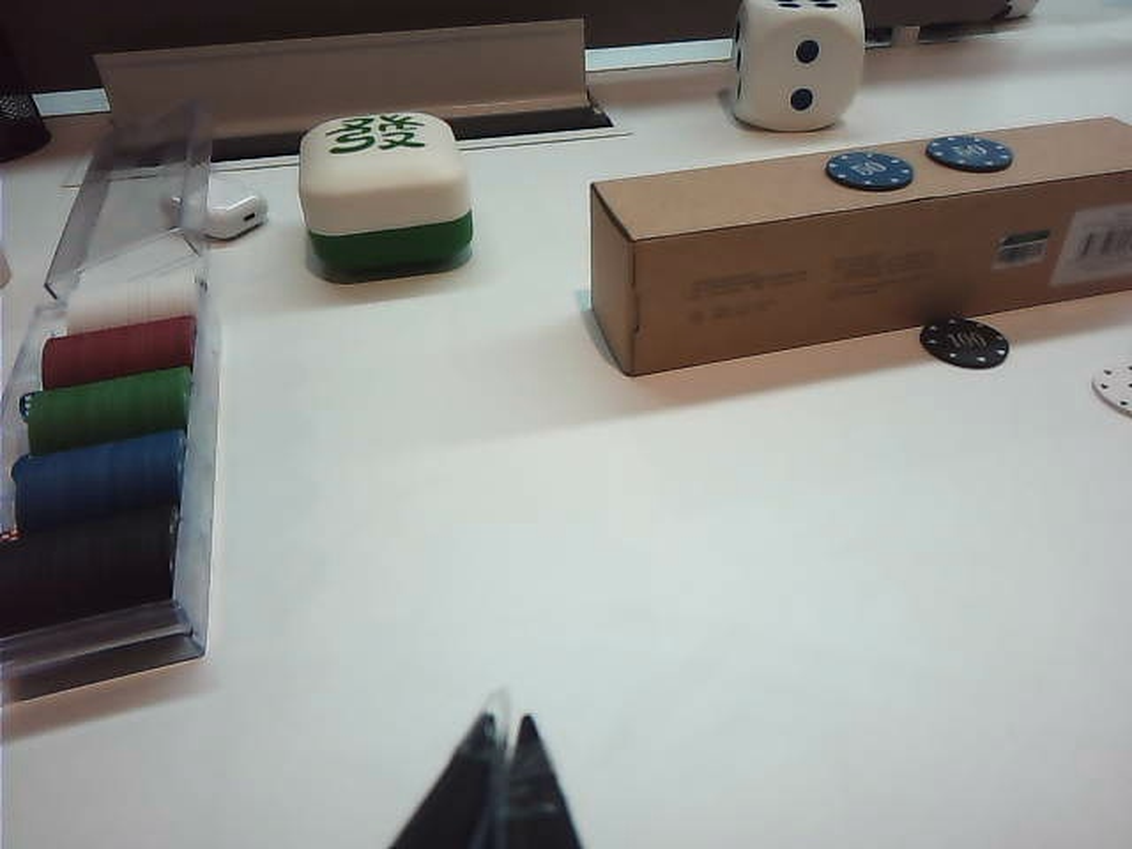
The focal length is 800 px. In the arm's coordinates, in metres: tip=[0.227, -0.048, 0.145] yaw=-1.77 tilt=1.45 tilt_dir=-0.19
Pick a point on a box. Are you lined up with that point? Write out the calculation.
Box: at (756, 257)
Spot straight below the gripper: below the image
Gap right in the image ≈ 0.077 m
Gap up in the image ≈ 0.270 m
Image right, in the arm's axes = (cos(yaw), sin(yaw)) = (cos(-1.77), sin(-1.77)) = (-0.198, -0.980)
Image up, in the arm's axes = (-sin(yaw), cos(yaw)) = (0.980, -0.198)
Move = gap right · image right + gap up · image up = 0.077 · (-0.198, -0.980) + 0.270 · (0.980, -0.198) = (0.249, -0.129) m
Target = tip + move = (0.227, -0.048) + (0.249, -0.129) = (0.476, -0.177) m
Distance to move = √(0.249² + (-0.129)²) = 0.280 m
Lined up (within 0.02 m)? 0.280 ≥ 0.02, so no
